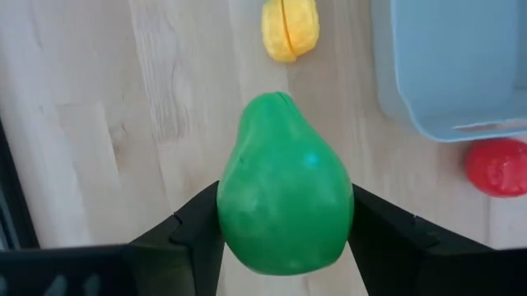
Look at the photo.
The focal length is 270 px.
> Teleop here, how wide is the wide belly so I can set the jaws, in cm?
4.2
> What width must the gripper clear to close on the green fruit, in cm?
4.2
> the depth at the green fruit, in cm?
7.5
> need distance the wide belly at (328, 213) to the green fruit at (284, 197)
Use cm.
1.4
